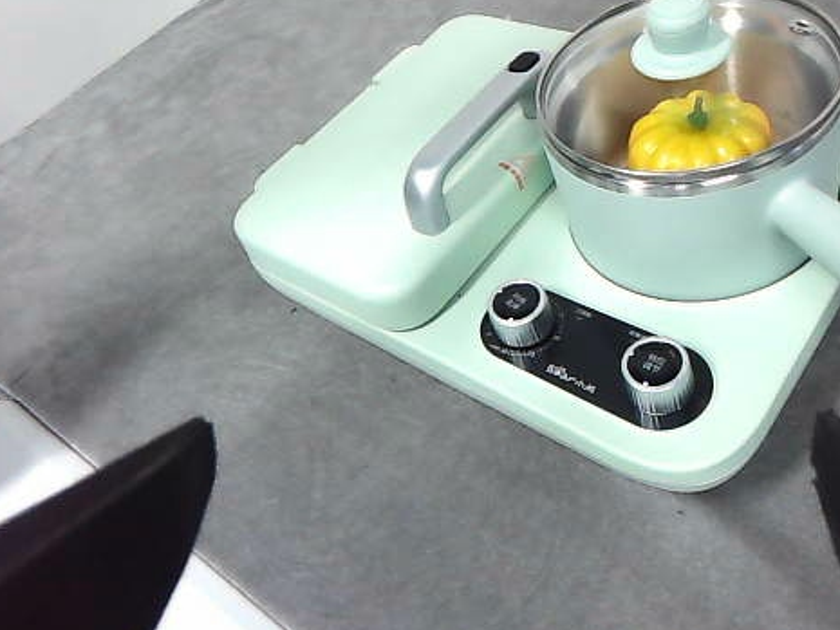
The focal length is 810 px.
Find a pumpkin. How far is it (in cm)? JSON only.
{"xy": [701, 130], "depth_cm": 44.3}
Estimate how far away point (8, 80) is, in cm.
136.8
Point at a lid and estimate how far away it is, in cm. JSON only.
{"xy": [757, 46], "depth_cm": 43.7}
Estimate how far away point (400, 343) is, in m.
0.46
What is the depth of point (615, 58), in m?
0.46
